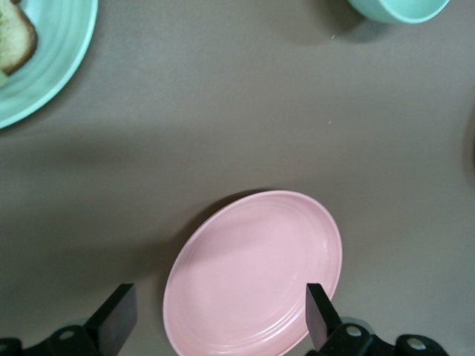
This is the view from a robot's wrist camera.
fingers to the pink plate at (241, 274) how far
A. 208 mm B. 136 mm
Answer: B.
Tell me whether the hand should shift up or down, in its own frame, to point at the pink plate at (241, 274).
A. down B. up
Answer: A.
